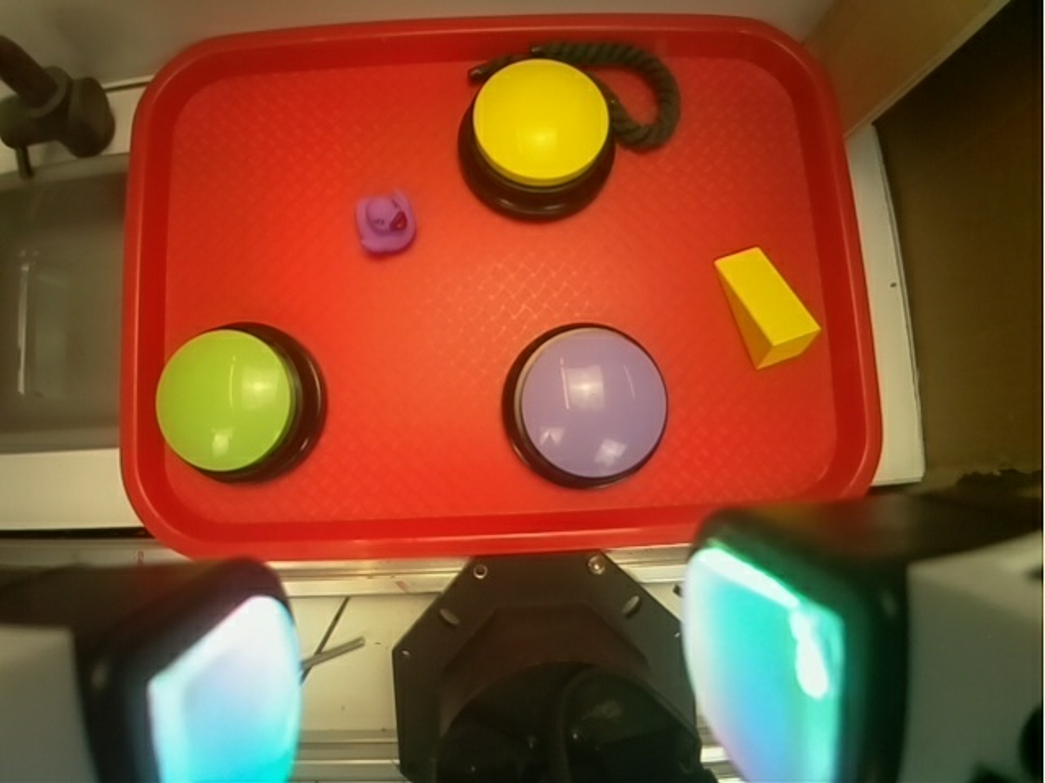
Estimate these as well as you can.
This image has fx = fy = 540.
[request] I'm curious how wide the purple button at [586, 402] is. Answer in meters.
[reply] It's about 0.079 meters across.
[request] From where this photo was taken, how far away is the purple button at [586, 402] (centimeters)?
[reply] 27.2 centimeters, roughly.
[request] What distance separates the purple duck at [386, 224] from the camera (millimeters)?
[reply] Roughly 294 millimeters from the viewpoint.
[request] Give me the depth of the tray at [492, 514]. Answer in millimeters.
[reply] It's about 294 millimeters away.
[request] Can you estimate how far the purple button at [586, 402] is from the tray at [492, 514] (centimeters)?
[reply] Somewhere around 8.1 centimeters.
